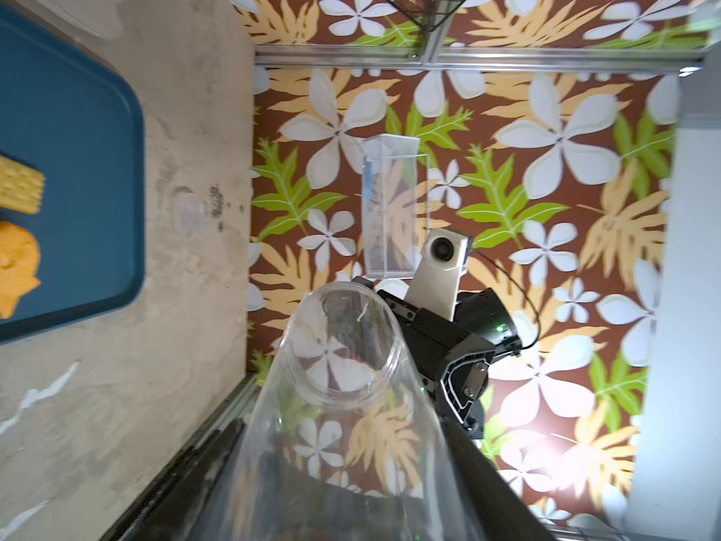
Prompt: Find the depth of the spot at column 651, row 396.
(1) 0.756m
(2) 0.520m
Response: 1

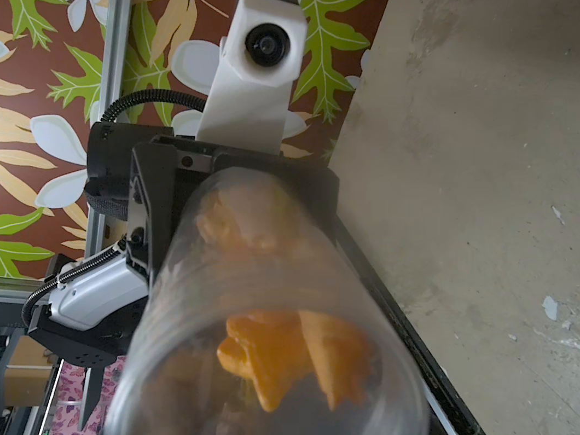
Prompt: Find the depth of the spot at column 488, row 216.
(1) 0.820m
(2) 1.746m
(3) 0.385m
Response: 3

